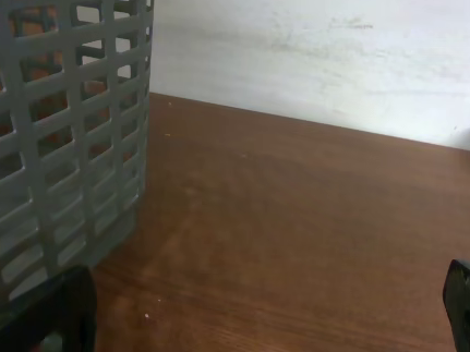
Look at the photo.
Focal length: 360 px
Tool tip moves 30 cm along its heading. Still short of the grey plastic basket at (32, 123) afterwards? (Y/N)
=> N
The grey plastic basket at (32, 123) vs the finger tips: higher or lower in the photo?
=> The grey plastic basket at (32, 123) is higher in the photo.
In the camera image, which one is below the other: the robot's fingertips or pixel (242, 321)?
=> Pixel (242, 321) appears below the robot's fingertips in the camera image.
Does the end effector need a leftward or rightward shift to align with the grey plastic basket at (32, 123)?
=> Left, that's it.
